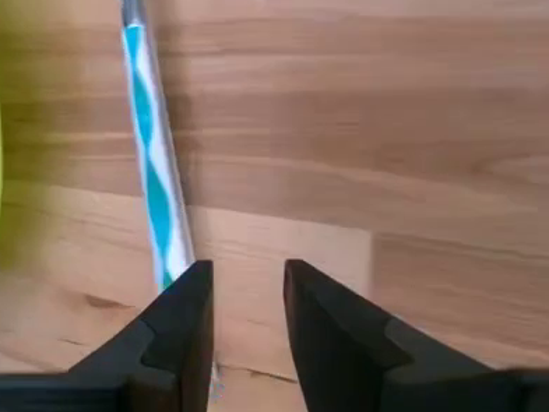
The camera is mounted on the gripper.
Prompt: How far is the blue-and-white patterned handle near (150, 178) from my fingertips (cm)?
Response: 4.6 centimeters

